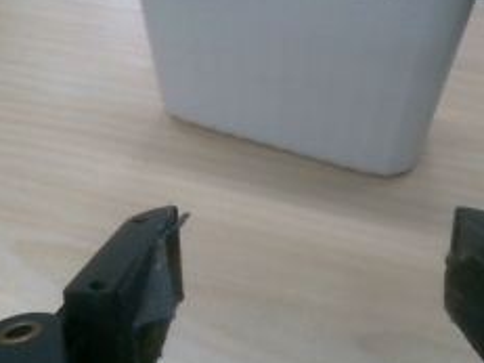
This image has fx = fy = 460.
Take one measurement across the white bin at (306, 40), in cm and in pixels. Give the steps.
Actual span ≈ 14.1 cm
Edges: (156, 65), (451, 65)
Span in the image = 451 - 156 = 295 px
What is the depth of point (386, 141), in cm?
20.9
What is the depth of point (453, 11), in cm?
16.3
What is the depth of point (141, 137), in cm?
24.5
